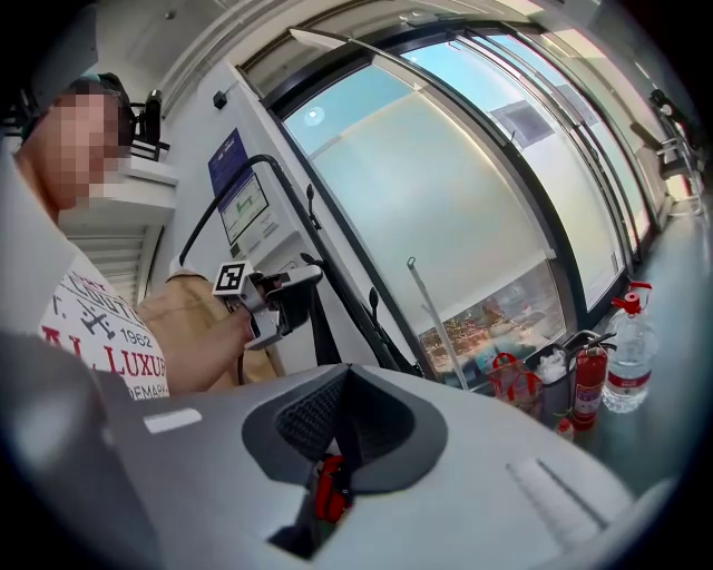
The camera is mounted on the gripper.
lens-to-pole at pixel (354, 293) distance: 35.2 cm
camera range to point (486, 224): 72.0 cm
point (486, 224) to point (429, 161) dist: 45.5 cm
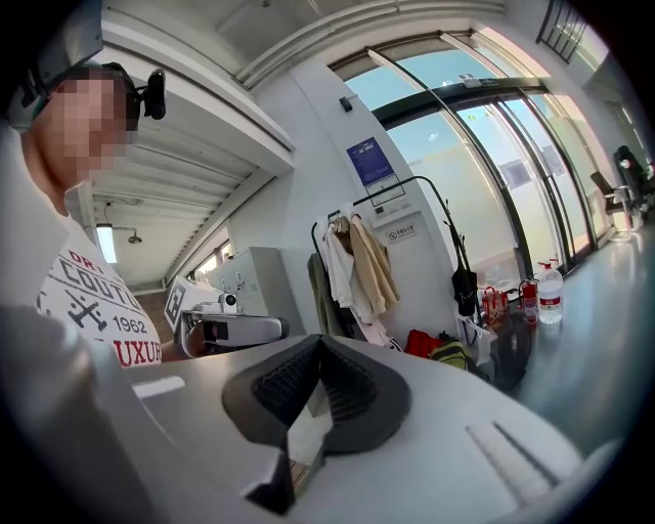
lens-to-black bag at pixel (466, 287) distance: 76.4 cm
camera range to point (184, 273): 330.3 cm
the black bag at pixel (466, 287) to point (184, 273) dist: 532.6 cm
